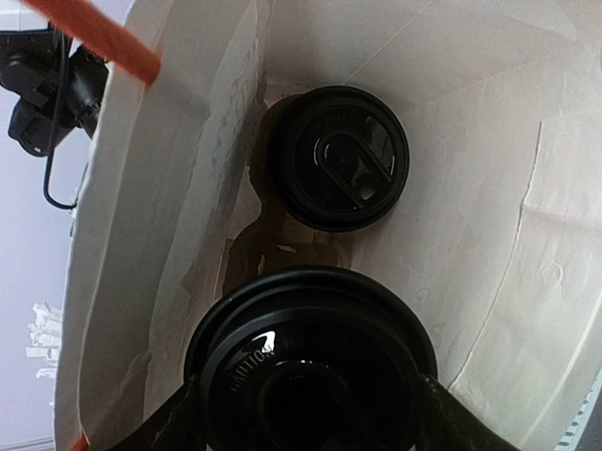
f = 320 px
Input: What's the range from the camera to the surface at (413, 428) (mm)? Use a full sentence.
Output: From the viewpoint of this photo, the surface at (413, 428) is 81 mm away.
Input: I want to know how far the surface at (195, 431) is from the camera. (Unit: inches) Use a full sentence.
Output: The distance between the lens and the surface at (195, 431) is 3.1 in.
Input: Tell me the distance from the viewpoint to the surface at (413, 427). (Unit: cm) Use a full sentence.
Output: The surface at (413, 427) appears at a camera distance of 8.1 cm.
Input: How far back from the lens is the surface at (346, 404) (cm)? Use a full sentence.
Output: From the lens, the surface at (346, 404) is about 8.3 cm away.
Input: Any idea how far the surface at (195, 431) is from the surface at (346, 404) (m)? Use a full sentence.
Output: The direct distance between the surface at (195, 431) and the surface at (346, 404) works out to 0.047 m.
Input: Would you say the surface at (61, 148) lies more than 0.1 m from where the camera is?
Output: yes
